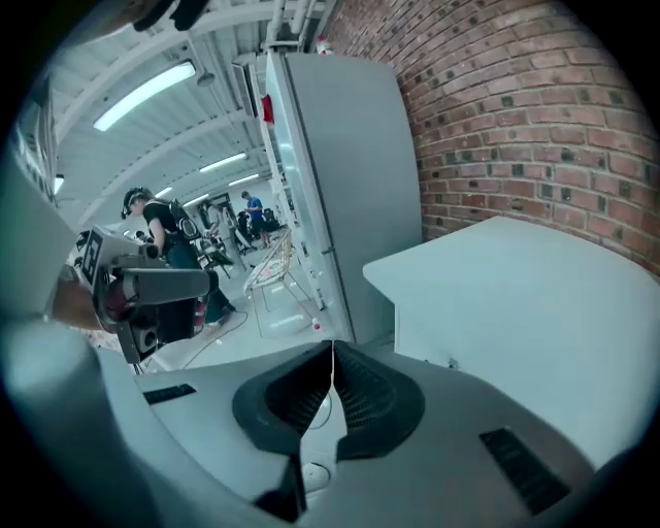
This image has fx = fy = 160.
What is the distance between the camera and the spot at (348, 152)?
Answer: 48.7 centimetres
Need depth of the spot at (274, 266) from the camera.
Answer: 114.0 centimetres
The spot at (234, 342) is how far from the camera?
Answer: 111.2 centimetres
Let me check the distance from the spot at (440, 286) to the spot at (234, 342).
Answer: 148.6 centimetres
Of the spot at (390, 343) and the spot at (308, 231), which sits deeper in the scene?
Answer: the spot at (390, 343)
If you stretched a string from the spot at (274, 266) straight to the spot at (348, 152), how long would it be?
Answer: 92.1 centimetres
